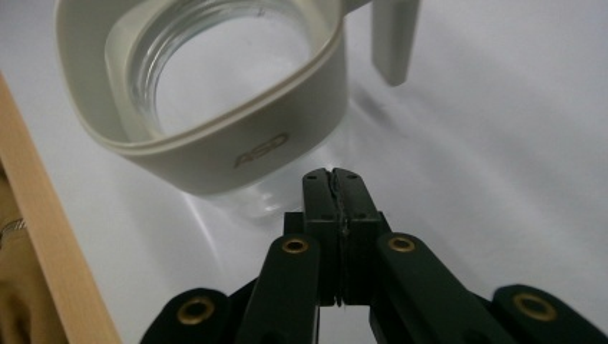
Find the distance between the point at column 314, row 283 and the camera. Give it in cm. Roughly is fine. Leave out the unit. 6
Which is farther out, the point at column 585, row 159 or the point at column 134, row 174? point at column 134, row 174
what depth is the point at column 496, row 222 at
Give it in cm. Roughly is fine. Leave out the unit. 15
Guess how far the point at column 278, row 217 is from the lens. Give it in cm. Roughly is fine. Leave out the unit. 17
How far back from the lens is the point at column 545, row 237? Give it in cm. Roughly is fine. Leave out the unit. 15
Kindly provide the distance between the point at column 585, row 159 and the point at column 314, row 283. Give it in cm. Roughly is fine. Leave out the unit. 17
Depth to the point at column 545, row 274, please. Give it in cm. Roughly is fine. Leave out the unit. 14
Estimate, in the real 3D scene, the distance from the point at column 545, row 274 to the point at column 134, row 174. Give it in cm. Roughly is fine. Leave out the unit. 22
